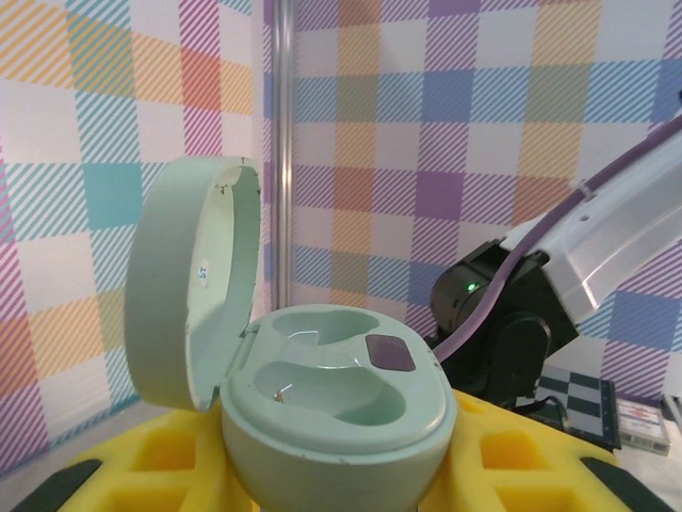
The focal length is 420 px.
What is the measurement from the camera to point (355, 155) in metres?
0.839

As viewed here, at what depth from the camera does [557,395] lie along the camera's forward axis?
587 millimetres

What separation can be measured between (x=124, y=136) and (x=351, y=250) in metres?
0.476

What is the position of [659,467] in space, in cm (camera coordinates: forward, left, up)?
(51.1, -39.9, -25.9)

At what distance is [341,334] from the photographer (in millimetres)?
94

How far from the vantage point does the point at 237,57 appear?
0.754m

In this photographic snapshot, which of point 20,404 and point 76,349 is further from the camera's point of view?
point 76,349

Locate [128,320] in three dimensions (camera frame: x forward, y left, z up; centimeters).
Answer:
(6.4, 3.2, -1.0)

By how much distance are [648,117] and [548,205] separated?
18.3 centimetres

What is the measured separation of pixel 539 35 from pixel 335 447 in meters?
0.781

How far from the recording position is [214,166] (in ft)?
0.241

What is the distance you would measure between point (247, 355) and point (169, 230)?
2.9 centimetres

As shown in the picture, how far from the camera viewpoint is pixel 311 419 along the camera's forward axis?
65mm

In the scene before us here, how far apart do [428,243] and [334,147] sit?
0.898 feet

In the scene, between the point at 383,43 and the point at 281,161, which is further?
the point at 281,161

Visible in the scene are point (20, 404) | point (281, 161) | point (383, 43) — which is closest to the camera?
point (20, 404)

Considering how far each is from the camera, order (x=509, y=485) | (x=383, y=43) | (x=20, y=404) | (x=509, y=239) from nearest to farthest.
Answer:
(x=509, y=485) < (x=509, y=239) < (x=20, y=404) < (x=383, y=43)

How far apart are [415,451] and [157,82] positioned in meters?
0.677

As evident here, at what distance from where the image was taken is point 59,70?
490mm

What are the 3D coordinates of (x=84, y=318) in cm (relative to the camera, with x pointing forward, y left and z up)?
(55.8, 33.7, -8.2)

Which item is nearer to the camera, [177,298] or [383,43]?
[177,298]

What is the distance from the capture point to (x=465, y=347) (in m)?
0.255

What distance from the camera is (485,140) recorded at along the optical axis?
0.727 meters
